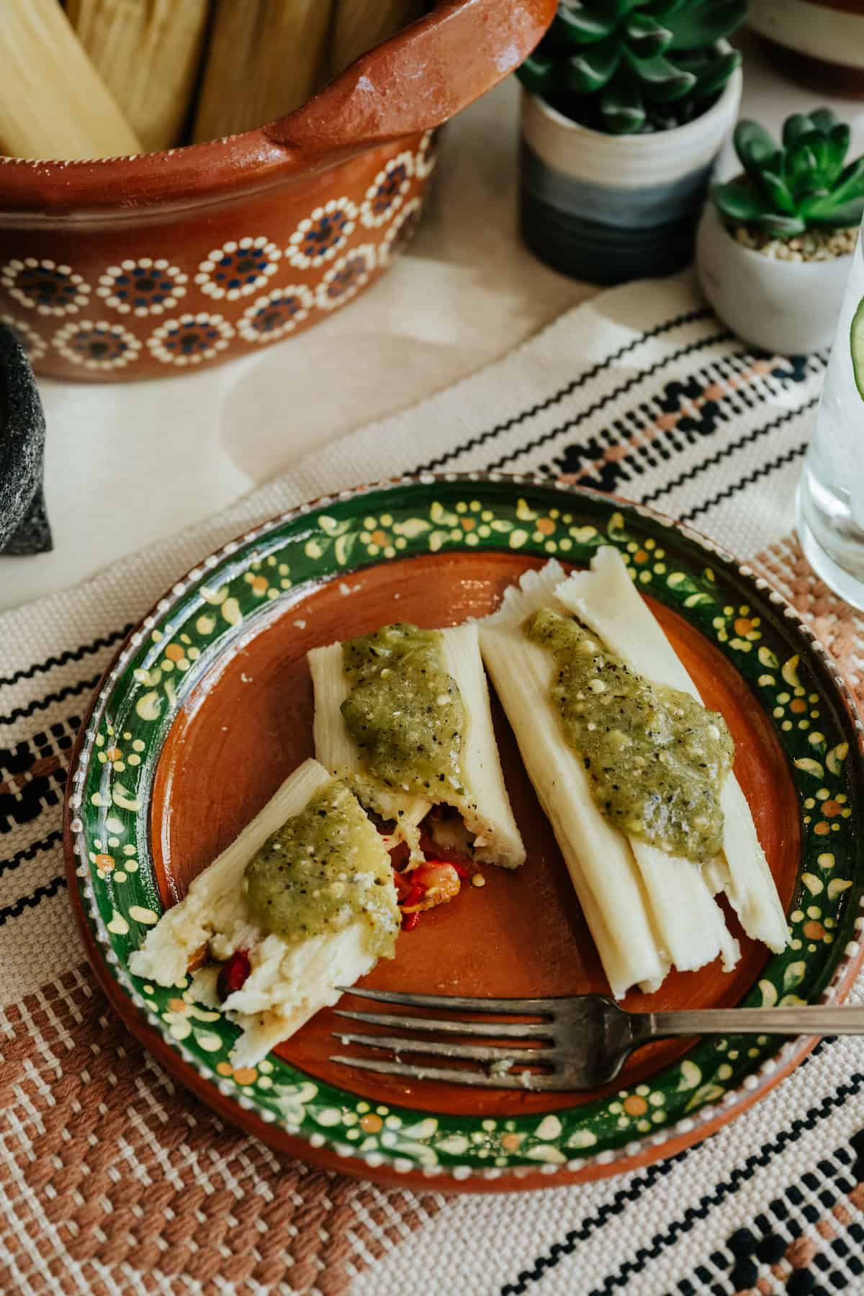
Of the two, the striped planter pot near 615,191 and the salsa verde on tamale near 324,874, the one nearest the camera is the salsa verde on tamale.
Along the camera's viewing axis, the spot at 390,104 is 608 mm out.
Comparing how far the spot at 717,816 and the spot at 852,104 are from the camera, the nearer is the spot at 717,816.
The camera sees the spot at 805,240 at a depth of 713 mm.
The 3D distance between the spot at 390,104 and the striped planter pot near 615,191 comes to 147 mm.
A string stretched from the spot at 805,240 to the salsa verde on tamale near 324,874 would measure 324 mm.
